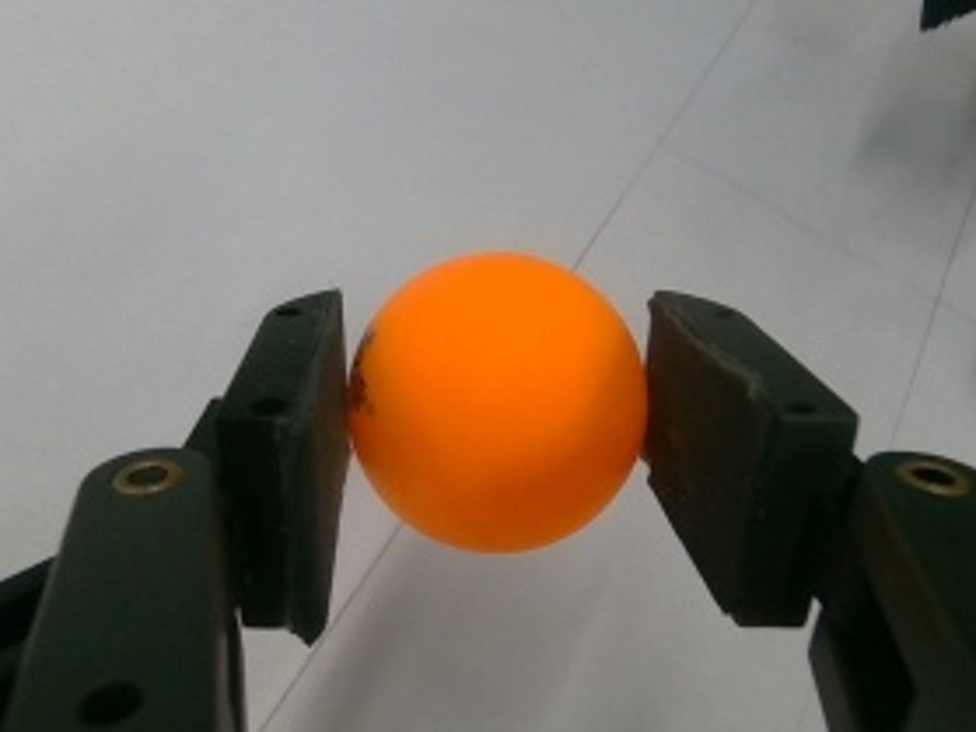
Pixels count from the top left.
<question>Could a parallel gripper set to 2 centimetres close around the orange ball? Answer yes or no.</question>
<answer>no</answer>
